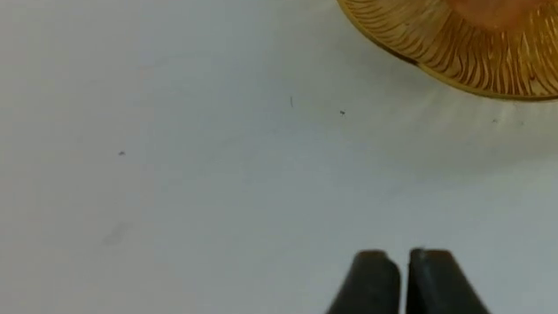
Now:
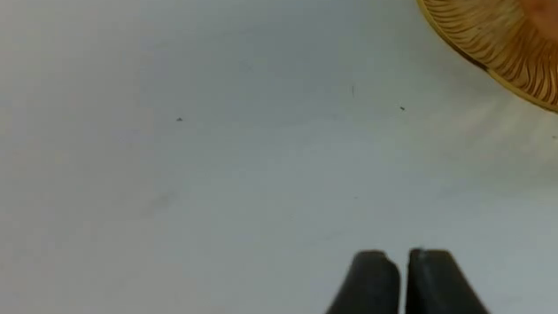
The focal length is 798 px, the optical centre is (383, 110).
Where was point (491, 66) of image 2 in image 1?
[421, 61]
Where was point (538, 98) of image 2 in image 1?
[471, 86]
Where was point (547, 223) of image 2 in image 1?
[498, 208]
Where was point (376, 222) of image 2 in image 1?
[330, 231]
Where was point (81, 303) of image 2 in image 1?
out of view
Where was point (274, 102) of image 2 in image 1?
[213, 126]
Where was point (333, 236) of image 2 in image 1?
[288, 252]
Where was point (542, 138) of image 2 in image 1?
[483, 126]
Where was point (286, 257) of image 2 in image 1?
[244, 280]
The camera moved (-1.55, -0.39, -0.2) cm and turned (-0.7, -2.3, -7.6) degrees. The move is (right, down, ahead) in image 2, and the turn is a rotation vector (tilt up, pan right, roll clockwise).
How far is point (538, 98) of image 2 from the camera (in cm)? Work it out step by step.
Match in image 1: (471, 86)
Lens distortion: small
Corrected for the turn = (471, 86) rotated by (0.7, 2.3, 7.6) degrees = (507, 90)
Disparity in x = 507 - 538 = -31 px
Pixels from centre = 507 - 383 = 124 px
Depth = (focal length * move right - pixels from centre * move ahead) / disparity = (798 * (-1.55) - 124 * (-0.2)) / (-31) = (-1236.9 - (-24.8)) / (-31) = -1212.1 / (-31) = 39.1 cm
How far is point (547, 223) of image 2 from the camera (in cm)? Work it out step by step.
Match in image 1: (498, 208)
Lens distortion: small
Corrected for the turn = (498, 208) rotated by (0.7, 2.3, 7.6) degrees = (517, 215)
Disparity in x = 517 - 547 = -30 px
Pixels from centre = 517 - 383 = 134 px
Depth = (focal length * move right - pixels from centre * move ahead) / disparity = (798 * (-1.55) - 134 * (-0.2)) / (-30) = (-1236.9 - (-26.8)) / (-30) = -1210.1 / (-30) = 40.3 cm
